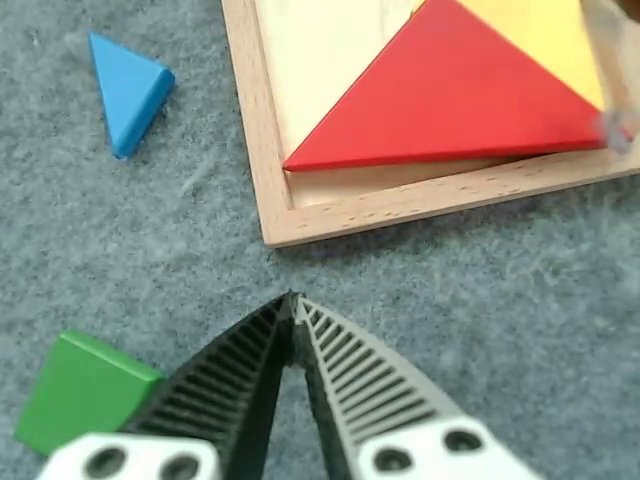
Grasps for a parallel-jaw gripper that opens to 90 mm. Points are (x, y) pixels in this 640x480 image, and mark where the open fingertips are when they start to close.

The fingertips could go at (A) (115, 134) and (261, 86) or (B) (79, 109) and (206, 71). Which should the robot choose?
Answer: B

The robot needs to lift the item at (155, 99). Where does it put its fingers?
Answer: [[80, 112], [206, 67]]

